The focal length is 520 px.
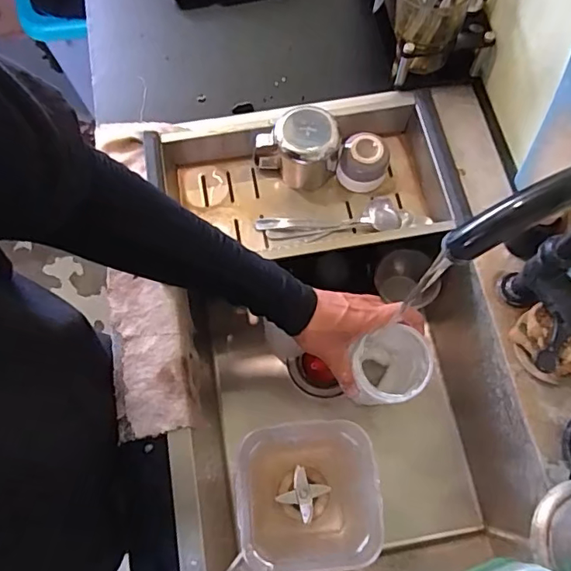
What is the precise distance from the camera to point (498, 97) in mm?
668

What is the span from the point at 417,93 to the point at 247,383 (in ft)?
2.02

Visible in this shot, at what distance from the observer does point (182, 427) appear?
1.808 feet

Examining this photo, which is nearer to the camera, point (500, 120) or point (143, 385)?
point (143, 385)

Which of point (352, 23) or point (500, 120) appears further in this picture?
point (352, 23)

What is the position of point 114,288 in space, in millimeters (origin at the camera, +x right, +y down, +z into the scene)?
(-200, 3, 610)

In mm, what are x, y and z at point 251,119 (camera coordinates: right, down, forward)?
(-44, -218, 684)

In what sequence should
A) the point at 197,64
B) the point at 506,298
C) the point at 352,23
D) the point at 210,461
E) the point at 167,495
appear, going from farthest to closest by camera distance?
the point at 352,23
the point at 197,64
the point at 210,461
the point at 506,298
the point at 167,495

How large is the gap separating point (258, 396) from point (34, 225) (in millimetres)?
689

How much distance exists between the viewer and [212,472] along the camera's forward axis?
25.60 inches

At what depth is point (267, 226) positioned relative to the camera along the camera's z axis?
0.68 metres

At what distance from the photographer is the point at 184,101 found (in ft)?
2.32

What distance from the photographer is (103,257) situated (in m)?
0.47

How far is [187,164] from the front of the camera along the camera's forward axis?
0.71 metres

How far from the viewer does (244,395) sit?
1.03 m

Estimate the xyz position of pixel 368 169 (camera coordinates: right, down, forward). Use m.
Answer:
(0.106, -0.148, 0.665)

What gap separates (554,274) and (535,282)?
25 millimetres

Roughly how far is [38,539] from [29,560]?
0.71 inches

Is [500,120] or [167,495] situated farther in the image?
[500,120]

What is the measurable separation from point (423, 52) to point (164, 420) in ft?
1.75

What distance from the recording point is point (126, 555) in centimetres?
52.2

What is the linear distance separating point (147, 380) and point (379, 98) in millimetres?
465

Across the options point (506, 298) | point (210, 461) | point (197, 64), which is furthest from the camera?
point (197, 64)
